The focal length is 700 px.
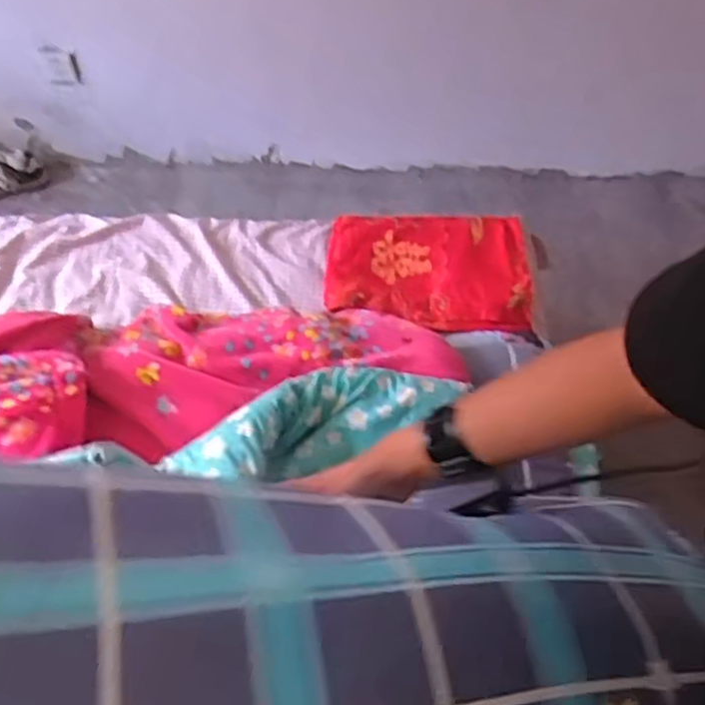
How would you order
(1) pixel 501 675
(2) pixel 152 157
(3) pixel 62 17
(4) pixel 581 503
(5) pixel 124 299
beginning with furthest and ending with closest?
(2) pixel 152 157 > (3) pixel 62 17 > (5) pixel 124 299 > (4) pixel 581 503 > (1) pixel 501 675

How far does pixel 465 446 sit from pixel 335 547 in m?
0.127

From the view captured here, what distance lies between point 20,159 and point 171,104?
456 mm

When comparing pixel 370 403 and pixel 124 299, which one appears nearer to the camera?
pixel 370 403

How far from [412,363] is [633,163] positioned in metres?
1.346

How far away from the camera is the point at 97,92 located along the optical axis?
187.9 cm

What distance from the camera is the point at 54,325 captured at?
0.987m

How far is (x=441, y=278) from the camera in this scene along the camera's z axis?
4.010ft

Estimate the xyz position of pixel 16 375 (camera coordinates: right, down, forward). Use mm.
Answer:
(-408, 28, 886)

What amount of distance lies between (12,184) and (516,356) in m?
1.614

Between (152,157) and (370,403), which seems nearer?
(370,403)

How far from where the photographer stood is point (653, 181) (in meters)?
2.005

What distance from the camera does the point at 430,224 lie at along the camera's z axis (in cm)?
128.1

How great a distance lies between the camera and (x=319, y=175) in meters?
2.116

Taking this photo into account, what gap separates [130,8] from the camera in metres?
1.626

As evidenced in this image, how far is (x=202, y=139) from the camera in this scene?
6.622 ft

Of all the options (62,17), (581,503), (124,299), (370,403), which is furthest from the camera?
(62,17)

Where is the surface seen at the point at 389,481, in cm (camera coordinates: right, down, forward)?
(3.1, 10.5, 57.7)

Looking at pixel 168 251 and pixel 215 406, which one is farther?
pixel 168 251

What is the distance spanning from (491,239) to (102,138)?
1285 millimetres

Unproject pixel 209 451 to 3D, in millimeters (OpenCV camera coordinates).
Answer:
(-164, 114, 825)

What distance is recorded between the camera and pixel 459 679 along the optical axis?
408 millimetres

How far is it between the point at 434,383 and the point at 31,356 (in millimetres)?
509
